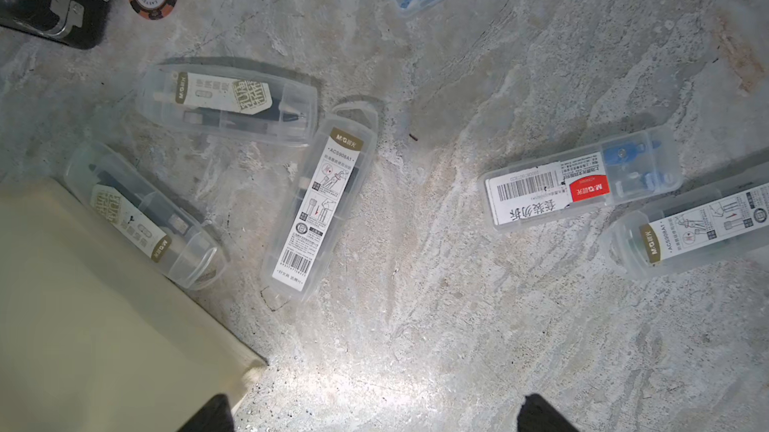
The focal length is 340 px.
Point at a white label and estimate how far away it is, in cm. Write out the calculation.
Location: (764, 205)
Edges: (728, 196), (740, 234)
Apparent span = √((740 - 728)² + (234 - 196)²) = 40 px
Physical span ≈ 2.5 cm
Distance from the camera = focal length · physical span / apparent span = 340 · 2.5 / 40 = 21.2 cm
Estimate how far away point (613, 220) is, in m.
0.24
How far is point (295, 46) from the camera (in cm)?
26.0
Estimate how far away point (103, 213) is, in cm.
25.6
